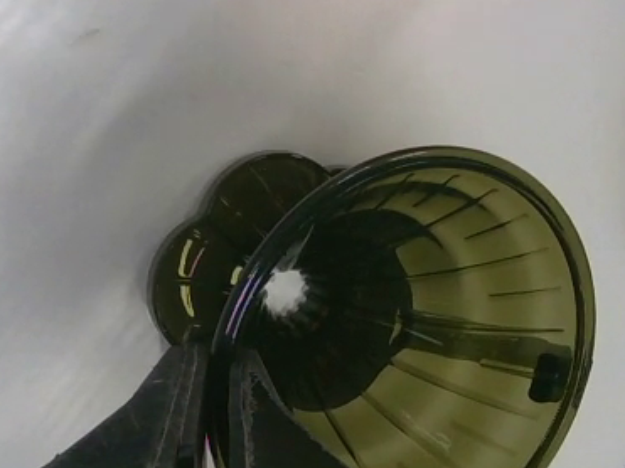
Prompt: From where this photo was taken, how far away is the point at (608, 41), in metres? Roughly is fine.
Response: about 0.26 metres

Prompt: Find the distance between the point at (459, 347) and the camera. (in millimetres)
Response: about 192 millimetres

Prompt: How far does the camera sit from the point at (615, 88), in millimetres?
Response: about 267 millimetres

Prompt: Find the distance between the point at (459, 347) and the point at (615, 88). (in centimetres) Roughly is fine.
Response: about 14 centimetres

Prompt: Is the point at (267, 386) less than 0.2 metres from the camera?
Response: yes

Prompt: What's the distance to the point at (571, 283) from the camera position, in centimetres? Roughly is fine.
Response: about 17 centimetres

